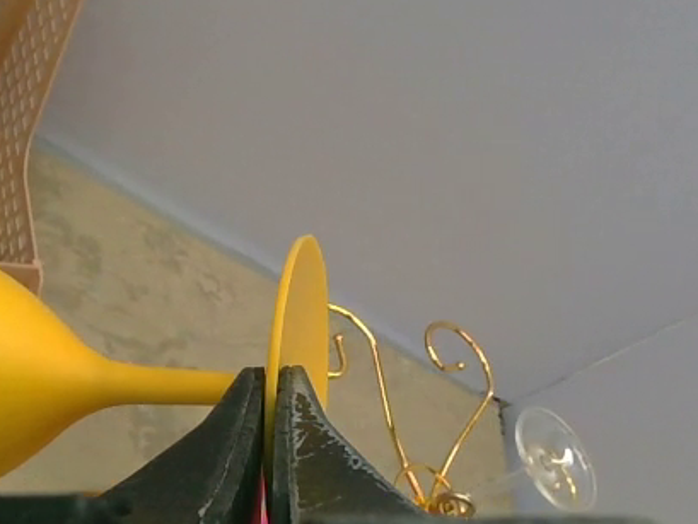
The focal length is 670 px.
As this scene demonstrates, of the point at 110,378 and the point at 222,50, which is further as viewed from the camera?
the point at 222,50

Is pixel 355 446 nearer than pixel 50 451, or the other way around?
pixel 50 451

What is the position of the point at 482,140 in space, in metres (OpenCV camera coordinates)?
(0.145, -0.133, 0.740)

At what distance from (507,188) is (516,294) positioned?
0.189 m

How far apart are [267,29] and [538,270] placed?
1.545 ft

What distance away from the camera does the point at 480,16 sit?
636mm

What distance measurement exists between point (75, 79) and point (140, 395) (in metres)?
0.630

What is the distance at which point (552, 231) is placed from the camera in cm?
83.5

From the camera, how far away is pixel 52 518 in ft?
0.108

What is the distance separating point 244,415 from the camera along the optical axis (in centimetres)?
10.9

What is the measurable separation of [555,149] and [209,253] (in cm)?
41.9

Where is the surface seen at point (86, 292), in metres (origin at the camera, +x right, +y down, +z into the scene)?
(-0.265, 0.031, 0.655)

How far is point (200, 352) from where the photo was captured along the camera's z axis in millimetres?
718

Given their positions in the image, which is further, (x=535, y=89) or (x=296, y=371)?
(x=535, y=89)

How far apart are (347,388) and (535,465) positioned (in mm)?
455

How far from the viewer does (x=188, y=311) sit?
2.415 ft

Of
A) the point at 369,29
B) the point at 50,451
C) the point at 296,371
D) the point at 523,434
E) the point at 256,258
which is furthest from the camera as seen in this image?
the point at 256,258

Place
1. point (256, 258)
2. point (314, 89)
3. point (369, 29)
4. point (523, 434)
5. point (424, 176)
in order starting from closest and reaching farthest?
point (523, 434) → point (369, 29) → point (314, 89) → point (424, 176) → point (256, 258)

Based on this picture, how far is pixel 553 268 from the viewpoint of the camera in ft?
2.899

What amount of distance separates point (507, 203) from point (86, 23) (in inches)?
19.87

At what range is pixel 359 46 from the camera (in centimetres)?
66.2

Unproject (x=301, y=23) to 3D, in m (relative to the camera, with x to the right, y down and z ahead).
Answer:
(-0.047, -0.232, 0.644)

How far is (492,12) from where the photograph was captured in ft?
2.077
